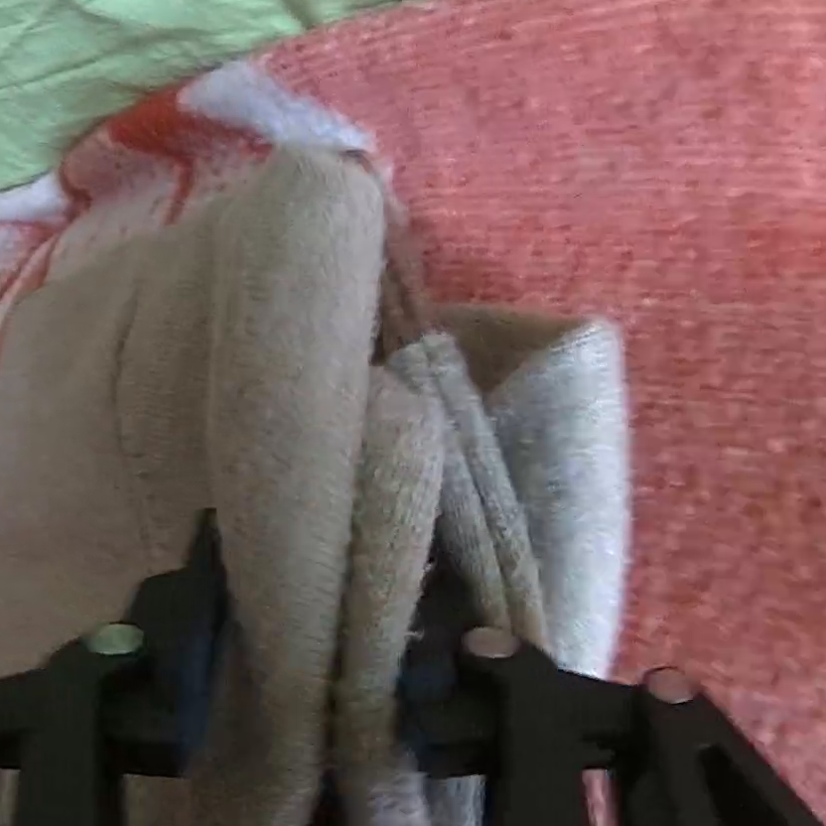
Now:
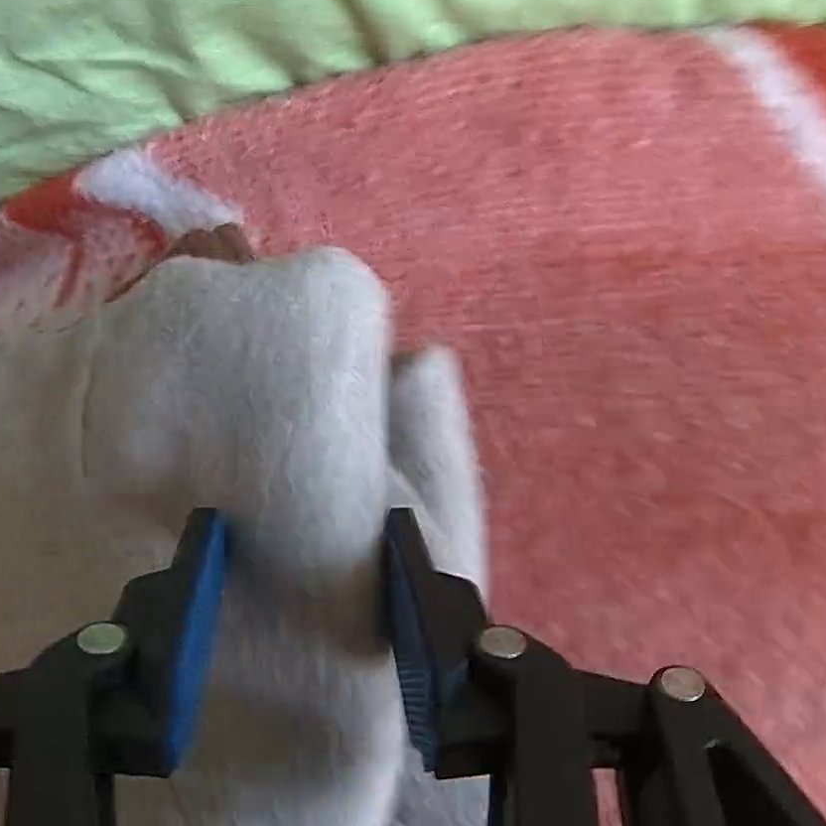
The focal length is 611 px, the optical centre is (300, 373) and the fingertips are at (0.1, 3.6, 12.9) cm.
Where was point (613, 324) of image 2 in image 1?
[815, 321]
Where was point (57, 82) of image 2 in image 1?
out of view
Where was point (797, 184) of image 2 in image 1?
out of view
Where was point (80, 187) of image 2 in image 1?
[187, 103]
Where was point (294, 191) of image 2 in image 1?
[436, 114]
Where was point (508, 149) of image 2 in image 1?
[703, 81]
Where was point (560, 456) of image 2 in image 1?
[738, 487]
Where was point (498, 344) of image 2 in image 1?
[678, 327]
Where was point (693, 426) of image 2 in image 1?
out of view
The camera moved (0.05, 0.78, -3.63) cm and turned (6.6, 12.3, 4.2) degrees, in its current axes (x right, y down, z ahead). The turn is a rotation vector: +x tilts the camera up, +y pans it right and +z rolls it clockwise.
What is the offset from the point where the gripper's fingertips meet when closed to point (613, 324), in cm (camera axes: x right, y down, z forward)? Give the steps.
Same point in image 1: (815, 321)
Lens distortion: too large to triangulate
Depth by eye ≈ 15.6 cm
Right of the camera ≈ 8.9 cm
Down from the camera ≈ -1.4 cm
Offset = (right, down, depth) - fingertips = (8.9, -1.4, 15.6) - (0.1, 3.6, 12.9) = (8.8, -5.0, 2.7) cm
Is that point where the fingertips would close? no
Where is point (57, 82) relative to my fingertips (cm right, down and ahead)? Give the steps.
Same point in image 1: out of view, so can't triangulate
Depth by eye ≈ 20.4 cm
Right of the camera ≈ -9.4 cm
Down from the camera ≈ -11.3 cm
Offset = (right, down, depth) - fingertips = (-9.4, -11.3, 20.4) - (0.1, 3.6, 12.9) = (-9.5, -14.9, 7.5) cm
Is that point where the fingertips would close? no
